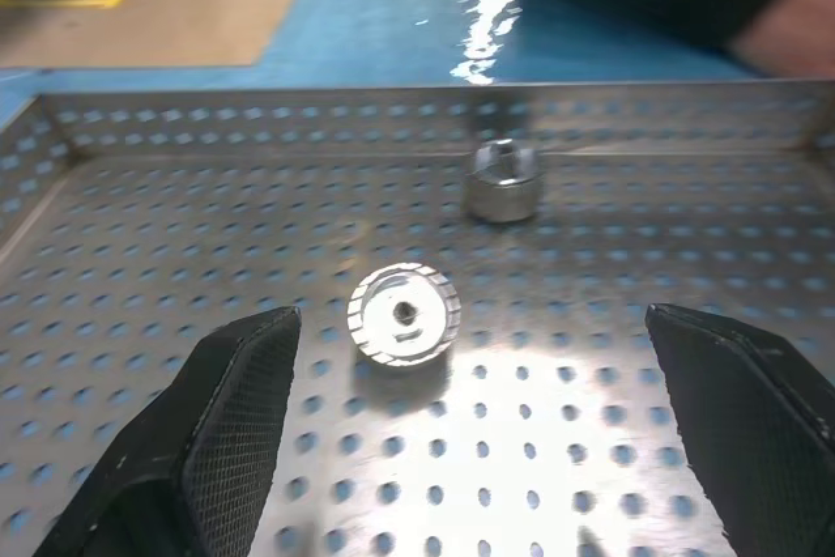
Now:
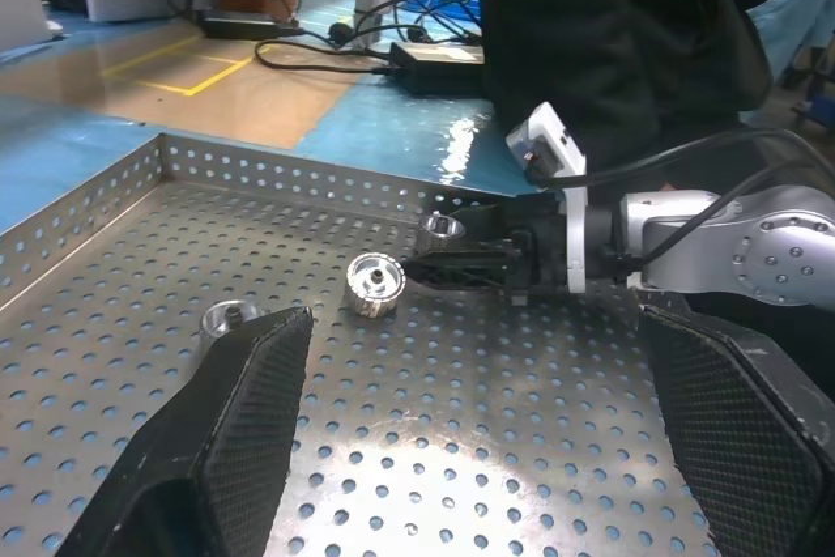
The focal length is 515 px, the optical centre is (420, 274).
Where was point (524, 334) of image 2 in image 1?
hidden
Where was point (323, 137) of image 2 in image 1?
[299, 31]
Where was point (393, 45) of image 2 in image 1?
out of view
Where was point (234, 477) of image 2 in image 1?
on the gripper
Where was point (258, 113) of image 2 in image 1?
[205, 12]
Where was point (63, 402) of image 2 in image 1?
out of view
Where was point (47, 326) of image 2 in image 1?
out of view
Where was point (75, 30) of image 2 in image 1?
out of view
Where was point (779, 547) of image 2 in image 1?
on the gripper
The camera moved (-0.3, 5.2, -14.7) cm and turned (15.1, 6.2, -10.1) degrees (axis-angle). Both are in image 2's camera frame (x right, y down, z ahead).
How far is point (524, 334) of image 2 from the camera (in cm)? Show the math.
In image 1: hidden, so can't triangulate
Estimated depth ≈ 32.3 cm
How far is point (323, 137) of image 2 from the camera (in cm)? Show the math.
In image 1: (299, 31)
Lens distortion: small
Corrected for the turn = (299, 31) rotated by (-15.1, -6.2, 10.1) degrees = (283, 157)
Shift in x = 283 - 323 = -40 px
Pixels from centre = 283 - 420 = -137 px
Depth = (focal length * move right - pixels from centre * move ahead) / shift = (515 * (-0.3) - (-137) * (-14.7)) / (-40) = (-154.5 - 2013.9) / (-40) = -2168.4 / (-40) = 54.2 cm
